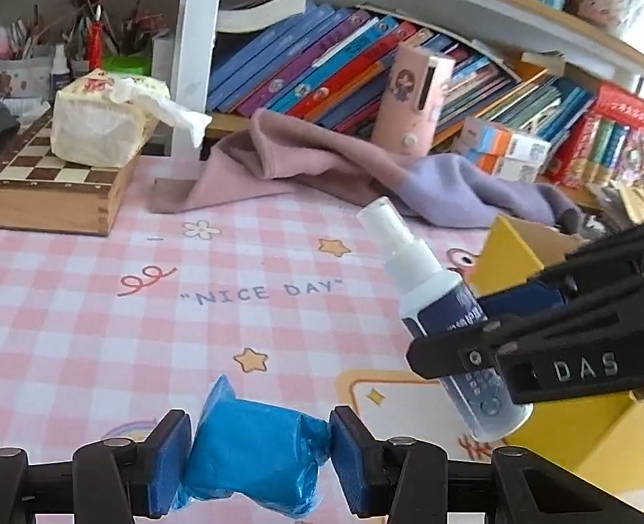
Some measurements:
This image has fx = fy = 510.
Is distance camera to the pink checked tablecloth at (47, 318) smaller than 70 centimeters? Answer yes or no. Yes.
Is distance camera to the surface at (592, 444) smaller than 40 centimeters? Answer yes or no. Yes.
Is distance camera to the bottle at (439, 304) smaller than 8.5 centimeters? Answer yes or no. No.
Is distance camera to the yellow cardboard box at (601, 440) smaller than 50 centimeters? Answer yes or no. Yes.
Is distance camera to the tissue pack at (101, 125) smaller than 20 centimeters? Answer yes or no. No.
